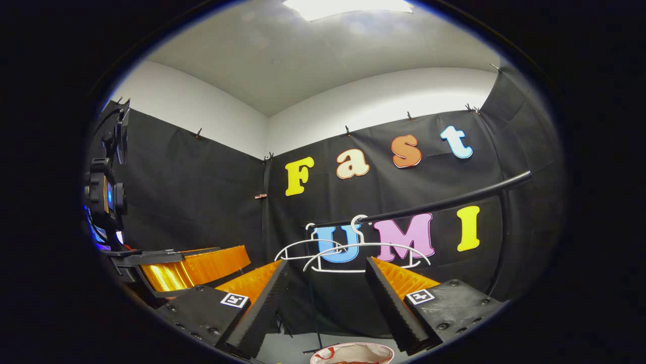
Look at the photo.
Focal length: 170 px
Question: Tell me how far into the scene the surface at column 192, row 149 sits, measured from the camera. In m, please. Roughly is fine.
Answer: 1.05

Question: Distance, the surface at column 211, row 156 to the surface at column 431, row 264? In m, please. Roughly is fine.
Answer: 1.84

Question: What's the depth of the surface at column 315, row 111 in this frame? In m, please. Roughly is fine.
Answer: 1.97

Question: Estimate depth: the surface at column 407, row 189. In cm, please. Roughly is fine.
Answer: 89

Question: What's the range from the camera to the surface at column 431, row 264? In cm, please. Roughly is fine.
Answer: 67

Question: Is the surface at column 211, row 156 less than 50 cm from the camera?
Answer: No

